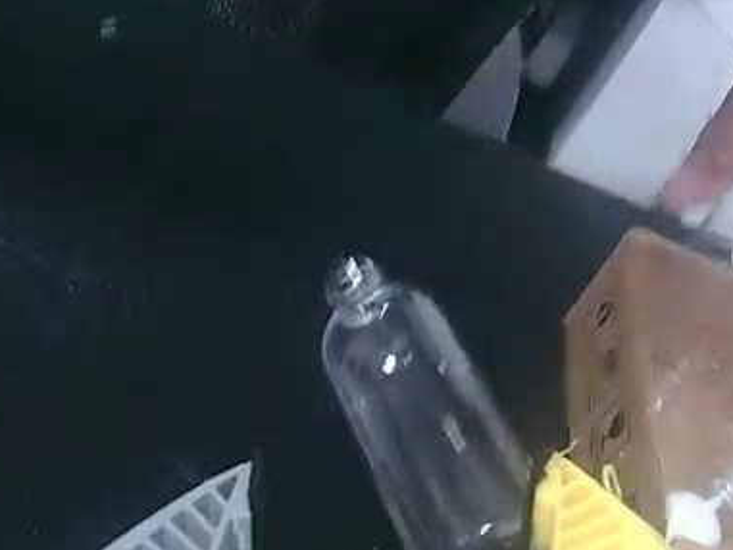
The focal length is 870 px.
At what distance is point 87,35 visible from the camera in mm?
385

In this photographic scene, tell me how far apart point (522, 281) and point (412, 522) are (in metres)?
0.154

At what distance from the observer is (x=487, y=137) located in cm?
45.3

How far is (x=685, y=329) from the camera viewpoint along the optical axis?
0.357 m

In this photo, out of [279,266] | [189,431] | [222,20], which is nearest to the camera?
[189,431]

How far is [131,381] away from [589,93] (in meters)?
1.719

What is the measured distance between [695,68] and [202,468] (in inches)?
67.51

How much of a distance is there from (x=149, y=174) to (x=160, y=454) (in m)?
0.127

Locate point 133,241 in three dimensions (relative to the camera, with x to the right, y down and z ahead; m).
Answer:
(-0.082, -0.012, 0.307)

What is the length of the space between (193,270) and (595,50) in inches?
65.80

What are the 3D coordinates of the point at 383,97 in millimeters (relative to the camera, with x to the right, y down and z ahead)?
(9, -89, 442)

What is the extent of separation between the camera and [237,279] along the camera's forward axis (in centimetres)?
31.3

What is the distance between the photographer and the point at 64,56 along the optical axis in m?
0.368

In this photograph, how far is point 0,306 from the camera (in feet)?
0.873

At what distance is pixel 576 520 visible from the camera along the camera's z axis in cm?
11.8

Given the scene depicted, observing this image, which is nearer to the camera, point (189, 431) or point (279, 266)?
point (189, 431)

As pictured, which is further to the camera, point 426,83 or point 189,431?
point 426,83

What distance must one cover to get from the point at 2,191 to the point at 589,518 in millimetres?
248

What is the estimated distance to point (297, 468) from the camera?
26.5 centimetres

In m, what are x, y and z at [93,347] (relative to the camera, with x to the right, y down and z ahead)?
(-0.085, 0.022, 0.268)

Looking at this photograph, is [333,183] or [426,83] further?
[426,83]

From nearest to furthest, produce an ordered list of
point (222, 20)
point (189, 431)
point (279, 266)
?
1. point (189, 431)
2. point (279, 266)
3. point (222, 20)

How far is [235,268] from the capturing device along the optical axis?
1.042 feet
